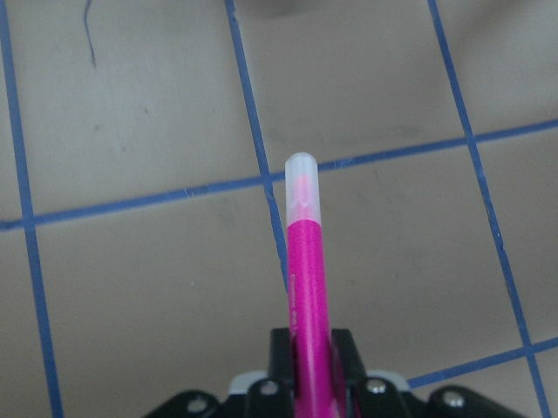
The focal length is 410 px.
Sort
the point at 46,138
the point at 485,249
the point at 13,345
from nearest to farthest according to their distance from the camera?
1. the point at 13,345
2. the point at 46,138
3. the point at 485,249

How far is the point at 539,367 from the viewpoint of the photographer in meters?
0.434

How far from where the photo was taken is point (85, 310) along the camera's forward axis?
394mm

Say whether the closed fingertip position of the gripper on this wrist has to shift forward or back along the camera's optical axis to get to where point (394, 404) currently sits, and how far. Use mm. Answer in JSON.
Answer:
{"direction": "back", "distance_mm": 54}

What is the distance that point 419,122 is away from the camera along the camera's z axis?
0.460m

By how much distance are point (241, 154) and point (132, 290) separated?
17.6cm

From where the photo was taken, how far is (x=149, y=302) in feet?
1.317

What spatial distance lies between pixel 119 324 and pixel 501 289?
0.402 metres

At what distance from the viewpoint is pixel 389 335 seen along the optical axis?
422 mm

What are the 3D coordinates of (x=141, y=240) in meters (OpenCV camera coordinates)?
(-0.140, 0.032, 0.409)

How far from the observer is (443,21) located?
18.98 inches

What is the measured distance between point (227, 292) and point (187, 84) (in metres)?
0.226

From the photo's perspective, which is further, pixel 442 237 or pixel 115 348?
pixel 442 237

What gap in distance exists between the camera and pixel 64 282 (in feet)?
1.298

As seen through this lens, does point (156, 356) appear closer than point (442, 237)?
Yes

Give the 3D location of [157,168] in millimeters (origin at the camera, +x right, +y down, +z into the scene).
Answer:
(-128, -42, 421)

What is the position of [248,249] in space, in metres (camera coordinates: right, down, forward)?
(-0.033, 0.042, 0.419)

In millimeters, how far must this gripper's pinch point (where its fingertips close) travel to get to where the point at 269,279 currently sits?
259

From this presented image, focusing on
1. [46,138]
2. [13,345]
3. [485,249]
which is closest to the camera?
[13,345]

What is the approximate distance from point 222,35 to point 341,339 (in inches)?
15.59

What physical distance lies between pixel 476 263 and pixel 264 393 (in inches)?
15.64

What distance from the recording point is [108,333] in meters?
0.393

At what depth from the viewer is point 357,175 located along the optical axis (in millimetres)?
443

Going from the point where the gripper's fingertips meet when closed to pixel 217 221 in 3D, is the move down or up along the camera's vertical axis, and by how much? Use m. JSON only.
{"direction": "up", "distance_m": 0.045}

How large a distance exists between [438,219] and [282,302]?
0.193 meters

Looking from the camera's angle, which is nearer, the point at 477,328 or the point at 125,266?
the point at 125,266

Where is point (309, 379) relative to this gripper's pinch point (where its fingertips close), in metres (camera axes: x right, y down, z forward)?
(-0.002, 0.001, -0.021)
